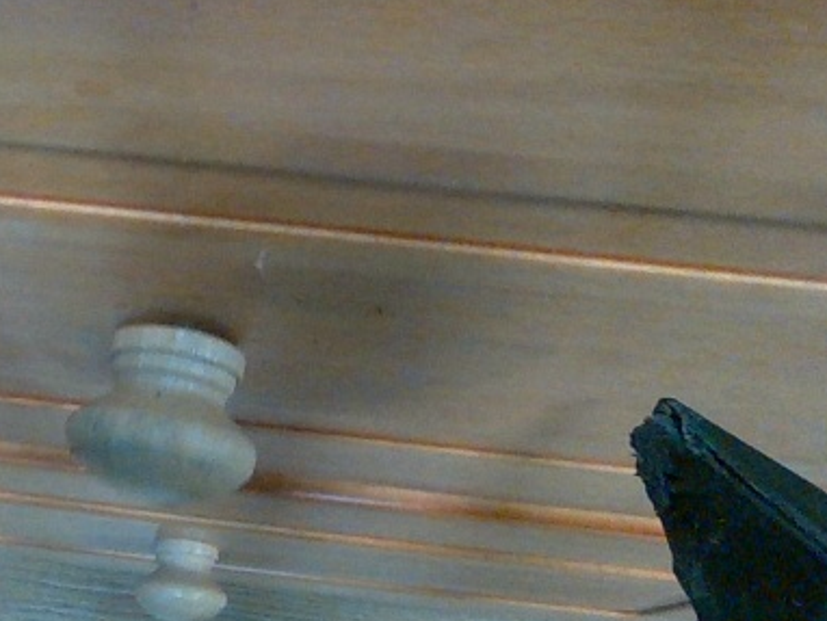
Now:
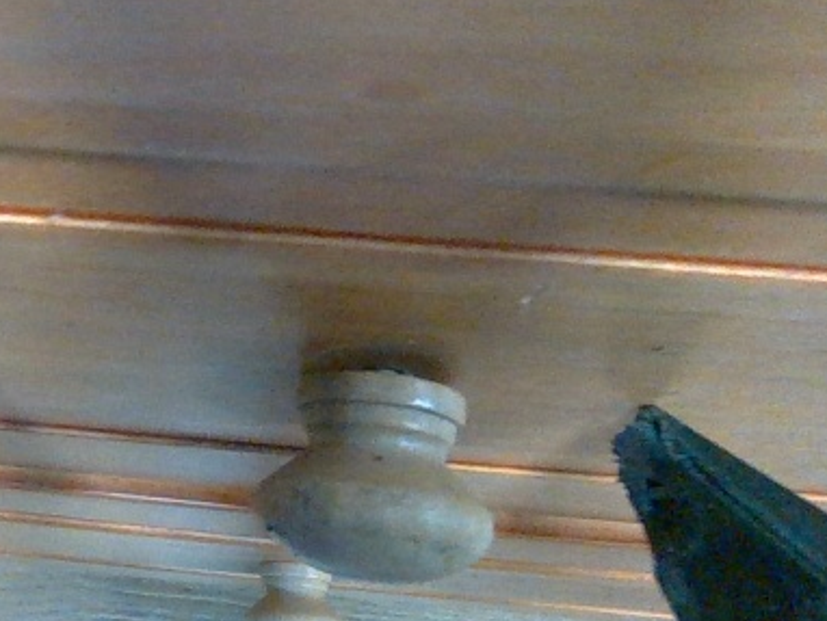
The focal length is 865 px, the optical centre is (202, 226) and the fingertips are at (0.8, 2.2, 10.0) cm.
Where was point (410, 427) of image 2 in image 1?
[189, 372]
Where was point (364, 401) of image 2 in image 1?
[152, 349]
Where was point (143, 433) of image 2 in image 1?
[2, 392]
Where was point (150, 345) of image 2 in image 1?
out of view
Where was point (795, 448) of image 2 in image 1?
[527, 408]
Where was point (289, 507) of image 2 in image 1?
[84, 431]
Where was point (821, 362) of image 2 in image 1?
[500, 325]
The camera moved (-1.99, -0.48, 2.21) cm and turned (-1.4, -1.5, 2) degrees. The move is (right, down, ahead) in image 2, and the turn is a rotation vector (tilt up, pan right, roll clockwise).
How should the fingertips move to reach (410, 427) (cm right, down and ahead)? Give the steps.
Match in image 1: (189, 372)
Lens distortion: small
Corrected for the turn = (189, 372) rotated by (1.4, 1.5, -2) degrees = (216, 350)
Shift in x = 216 - 410 = -194 px
Pixels from centre = 216 - 202 = 14 px
Depth = (focal length * move right - pixels from centre * move ahead) / shift = (865 * (-1.99) - 14 * 2.21) / (-194) = (-1721.35 - 30.94) / (-194) = -1752.29 / (-194) = 9.0 cm
Right of the camera = (x - centre x) * depth / focal length = (410 - 202) * 9.0 / 865 = 2.2 cm
Down from the camera = (y - centre y) * depth / focal length = (427 - 226) * 9.0 / 865 = 2.1 cm
Offset = (right, down, depth) - fingertips = (2.2, 2.1, 9.0) - (0.8, 2.2, 10.0) = (1.4, -0.1, -1.0) cm
If I closed now, would that point be between the fingertips? yes
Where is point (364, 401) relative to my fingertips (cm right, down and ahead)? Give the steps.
Match in image 1: (152, 349)
Lens distortion: small
Corrected for the turn = (152, 349) rotated by (1.4, 1.5, -2) degrees = (179, 329)
Shift in x = 179 - 364 = -185 px
Pixels from centre = 179 - 202 = -23 px
Depth = (focal length * move right - pixels from centre * move ahead) / shift = (865 * (-1.99) - (-23) * 2.21) / (-185) = (-1721.35 - (-50.83)) / (-185) = -1670.52 / (-185) = 9.0 cm
Right of the camera = (x - centre x) * depth / focal length = (364 - 202) * 9.0 / 865 = 1.7 cm
Down from the camera = (y - centre y) * depth / focal length = (401 - 226) * 9.0 / 865 = 1.8 cm
Offset = (right, down, depth) - fingertips = (1.7, 1.8, 9.0) - (0.8, 2.2, 10.0) = (0.9, -0.4, -1.0) cm
If I closed now, would that point be between the fingertips? yes
